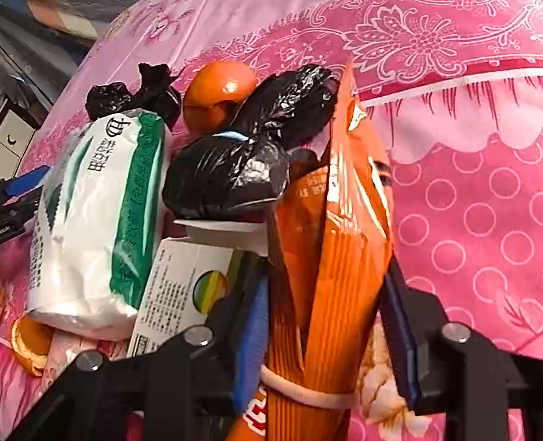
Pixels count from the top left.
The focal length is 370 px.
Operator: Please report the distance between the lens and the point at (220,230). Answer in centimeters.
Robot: It's roughly 17.9 cm from the lens.
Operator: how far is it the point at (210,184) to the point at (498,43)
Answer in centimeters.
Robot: Best guess: 18.1 cm.
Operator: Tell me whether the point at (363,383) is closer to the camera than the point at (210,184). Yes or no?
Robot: Yes
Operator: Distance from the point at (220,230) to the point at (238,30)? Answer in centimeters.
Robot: Around 23.1 cm, point to point.
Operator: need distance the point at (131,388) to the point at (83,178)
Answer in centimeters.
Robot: Roughly 16.2 cm in a straight line.
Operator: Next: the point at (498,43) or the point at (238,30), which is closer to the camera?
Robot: The point at (498,43) is in front.
